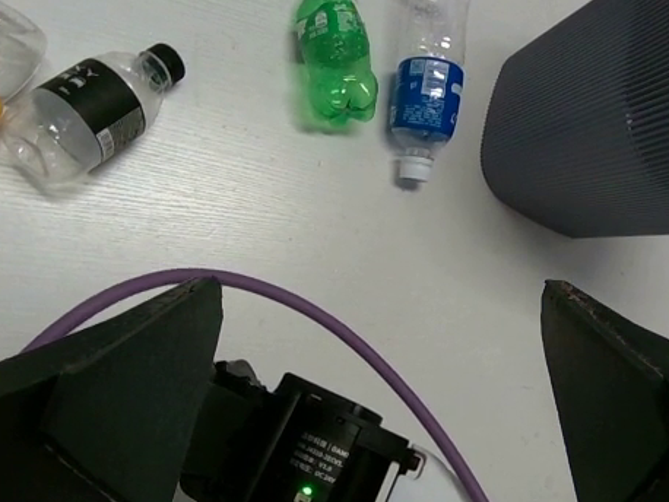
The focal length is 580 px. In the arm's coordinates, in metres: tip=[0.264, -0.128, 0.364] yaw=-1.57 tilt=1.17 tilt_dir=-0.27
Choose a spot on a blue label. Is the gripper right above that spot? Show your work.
Blue label: at (428, 91)
Spot straight below the gripper: (149, 323)
Gap right in the image ≈ 0.212 m
Gap up in the image ≈ 0.217 m
Image right, in the arm's axes = (cos(yaw), sin(yaw)) = (cos(-1.57), sin(-1.57)) = (0.001, -1.000)
Image up, in the arm's axes = (-sin(yaw), cos(yaw)) = (1.000, 0.001)
Move = gap right × image right + gap up × image up = 0.212 × (0.001, -1.000) + 0.217 × (1.000, 0.001) = (0.217, -0.212) m
New position = tip + move = (0.264, -0.128) + (0.217, -0.212) = (0.481, -0.340) m
Distance to move = √(0.217² + (-0.212)²) = 0.303 m
Lined up (within 0.02 m)? 0.303 ≥ 0.02, so no
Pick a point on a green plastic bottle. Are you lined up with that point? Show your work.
Green plastic bottle: at (330, 28)
Spot straight below the gripper: (149, 323)
Gap right in the image ≈ 0.112 m
Gap up in the image ≈ 0.251 m
Image right, in the arm's axes = (cos(yaw), sin(yaw)) = (cos(-1.57), sin(-1.57)) = (0.001, -1.000)
Image up, in the arm's axes = (-sin(yaw), cos(yaw)) = (1.000, 0.001)
Move = gap right × image right + gap up × image up = 0.112 × (0.001, -1.000) + 0.251 × (1.000, 0.001) = (0.251, -0.112) m
New position = tip + move = (0.264, -0.128) + (0.251, -0.112) = (0.515, -0.240) m
Distance to move = √(0.251² + (-0.112)²) = 0.275 m
Lined up (within 0.02 m)? 0.275 ≥ 0.02, so no
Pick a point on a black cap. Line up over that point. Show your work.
Black cap: at (168, 57)
Spot straight below the gripper: (149, 323)
Gap right in the image ≈ -0.010 m (measured in the arm's xy plane; from this camera angle, the point appears right of the landing spot)
Gap up in the image ≈ 0.202 m
Image right, in the arm's axes = (cos(yaw), sin(yaw)) = (cos(-1.57), sin(-1.57)) = (0.001, -1.000)
Image up, in the arm's axes = (-sin(yaw), cos(yaw)) = (1.000, 0.001)
Move = gap right × image right + gap up × image up = -0.010 × (0.001, -1.000) + 0.202 × (1.000, 0.001) = (0.202, 0.010) m
New position = tip + move = (0.264, -0.128) + (0.202, 0.010) = (0.466, -0.118) m
Distance to move = √(0.202² + 0.010²) = 0.202 m
Already lined up (within 0.02 m)? 0.202 ≥ 0.02, so no
